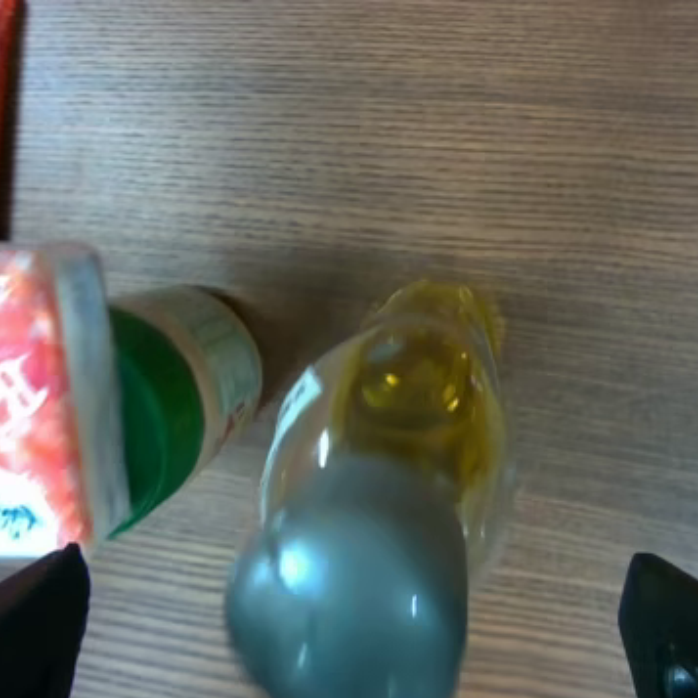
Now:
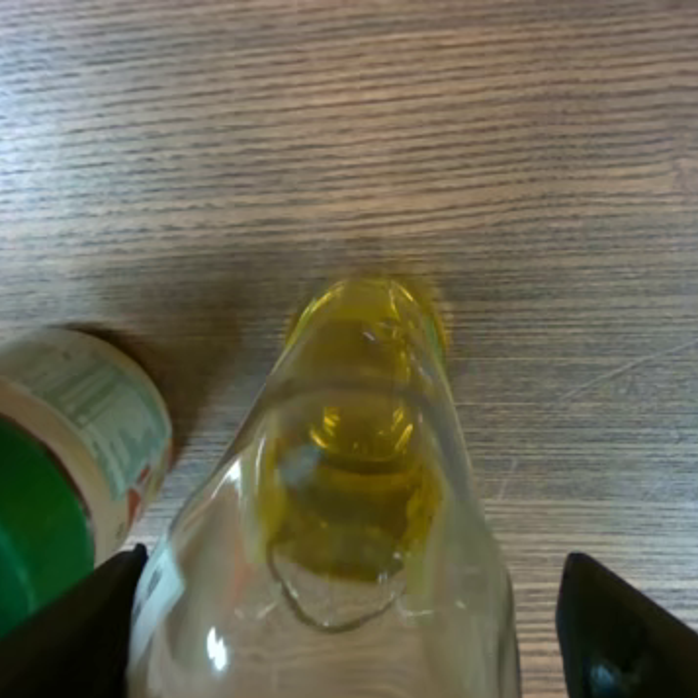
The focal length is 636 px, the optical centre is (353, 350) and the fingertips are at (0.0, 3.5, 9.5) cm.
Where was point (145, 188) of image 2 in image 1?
[280, 190]
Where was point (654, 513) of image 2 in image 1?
[650, 529]
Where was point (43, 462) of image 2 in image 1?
[183, 369]
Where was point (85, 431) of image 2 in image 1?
[210, 358]
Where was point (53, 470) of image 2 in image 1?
[189, 377]
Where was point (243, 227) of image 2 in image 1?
[350, 232]
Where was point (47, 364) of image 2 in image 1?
[188, 307]
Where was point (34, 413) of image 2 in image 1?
[180, 335]
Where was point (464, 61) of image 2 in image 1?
[544, 130]
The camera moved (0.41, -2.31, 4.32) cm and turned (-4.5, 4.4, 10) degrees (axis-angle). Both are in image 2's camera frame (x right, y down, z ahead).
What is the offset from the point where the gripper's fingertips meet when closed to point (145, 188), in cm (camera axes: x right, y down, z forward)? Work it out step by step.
Same point in image 1: (280, 190)
Lens distortion: small
Without the rotation = (280, 190) rotated by (4.5, -4.4, -10) degrees = (196, 154)
Shift in x = 196 − 145 = 51 px
Pixels from centre = 196 − 353 = -157 px
Depth = (focal length × move right − pixels from centre × move ahead) / shift = (636 × 0.41 − (-157) × 4.32) / 51 = (260.76 − (-678.24)) / 51 = 939 / 51 = 18.4 cm
Right of the camera = (x − centre x) × depth / focal length = (145 − 353) × 18.4 / 636 = -6.0 cm
Down from the camera = (y − centre y) × depth / focal length = (188 − 350) × 18.4 / 636 = -4.7 cm
Offset = (right, down, depth) − fingertips = (-6.0, -4.7, 18.4) − (0.0, 3.5, 9.5) = (-6.0, -8.2, 8.9) cm
Would the fingertips close on that exact spot? no
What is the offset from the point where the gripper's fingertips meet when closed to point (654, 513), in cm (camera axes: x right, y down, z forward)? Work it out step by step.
Same point in image 1: (650, 529)
Lens distortion: small
Without the rotation = (650, 529) rotated by (4.5, -4.4, -10) degrees = (609, 424)
Shift in y = 424 − 513 = -89 px
Pixels from centre = 424 − 350 = 74 px
Depth = (focal length × move down − pixels from centre × move ahead) / shift = (636 × (-2.31) − 74 × 4.32) / (-89) = (-1469.16 − 319.68) / (-89) = -1788.84 / (-89) = 20.1 cm
Right of the camera = (x − centre x) × depth / focal length = (654 − 353) × 20.1 / 636 = 9.5 cm
Down from the camera = (y − centre y) × depth / focal length = (513 − 350) × 20.1 / 636 = 5.2 cm
Offset = (right, down, depth) − fingertips = (9.5, 5.2, 20.1) − (0.0, 3.5, 9.5) = (9.5, 1.7, 10.6) cm
Would the fingertips close on that exact spot? no
